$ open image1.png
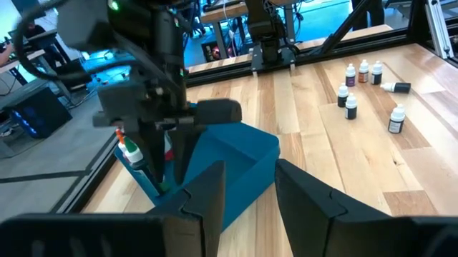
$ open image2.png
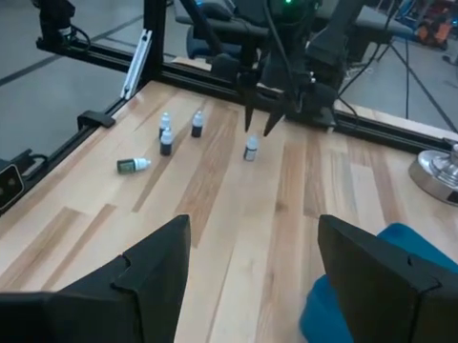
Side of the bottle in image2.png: left.
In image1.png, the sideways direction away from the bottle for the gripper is left.
